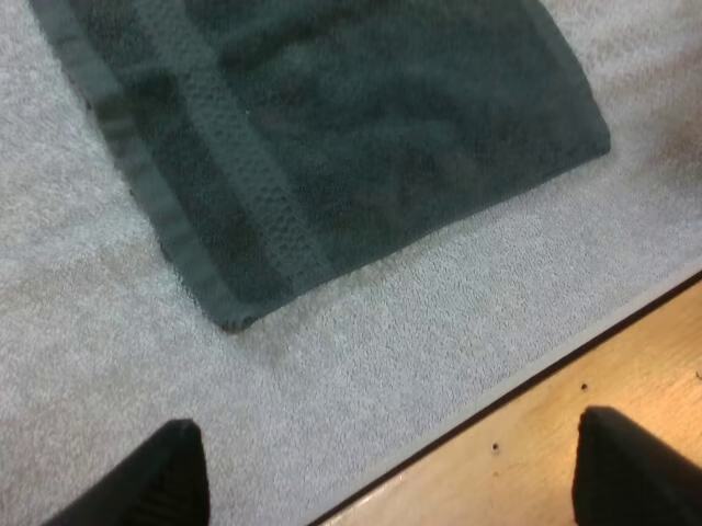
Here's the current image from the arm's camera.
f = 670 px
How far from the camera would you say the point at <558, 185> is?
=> 41.8 cm, roughly.
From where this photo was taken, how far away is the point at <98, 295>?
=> That's 32.5 cm.
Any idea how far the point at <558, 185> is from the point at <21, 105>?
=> About 30.5 cm, straight-line.
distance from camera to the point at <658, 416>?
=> Close to 40.0 cm.
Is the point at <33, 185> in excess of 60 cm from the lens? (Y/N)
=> N
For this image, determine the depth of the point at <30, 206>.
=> 32.6 cm, roughly.
